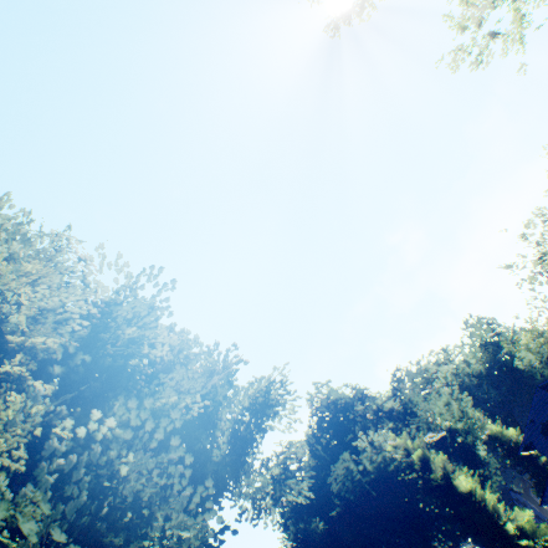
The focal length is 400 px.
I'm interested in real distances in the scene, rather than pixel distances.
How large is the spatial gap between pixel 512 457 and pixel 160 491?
66.7 metres

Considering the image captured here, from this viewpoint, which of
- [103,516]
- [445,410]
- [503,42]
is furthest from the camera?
[445,410]

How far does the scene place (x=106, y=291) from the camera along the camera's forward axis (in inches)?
1132

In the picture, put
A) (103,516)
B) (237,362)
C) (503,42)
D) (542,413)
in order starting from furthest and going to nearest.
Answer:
(542,413)
(237,362)
(503,42)
(103,516)

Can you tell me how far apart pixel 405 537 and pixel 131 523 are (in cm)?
3611

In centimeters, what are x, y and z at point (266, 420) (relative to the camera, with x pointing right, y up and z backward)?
(-96, -1344, -3653)

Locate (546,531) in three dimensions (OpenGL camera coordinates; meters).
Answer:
(20.24, -19.49, -32.73)

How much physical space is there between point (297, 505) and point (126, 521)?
129 feet

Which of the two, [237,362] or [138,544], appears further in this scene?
[237,362]

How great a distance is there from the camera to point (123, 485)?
49.7 feet

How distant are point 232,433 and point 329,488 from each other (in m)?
18.1

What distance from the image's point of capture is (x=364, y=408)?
178 feet

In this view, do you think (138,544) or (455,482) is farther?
(455,482)

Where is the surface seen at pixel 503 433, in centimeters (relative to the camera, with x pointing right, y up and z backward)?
(3632, -2566, -6903)

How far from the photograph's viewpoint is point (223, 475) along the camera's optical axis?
29343 millimetres

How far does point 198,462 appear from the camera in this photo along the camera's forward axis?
2932 centimetres

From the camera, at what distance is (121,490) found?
1592cm

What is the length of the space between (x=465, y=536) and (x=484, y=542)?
152 centimetres

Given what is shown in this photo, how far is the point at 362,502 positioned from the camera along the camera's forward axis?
42175 mm

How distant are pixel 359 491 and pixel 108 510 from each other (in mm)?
35709

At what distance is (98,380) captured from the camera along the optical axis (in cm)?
2332

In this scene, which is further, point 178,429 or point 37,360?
point 178,429

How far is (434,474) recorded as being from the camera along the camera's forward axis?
3668 centimetres
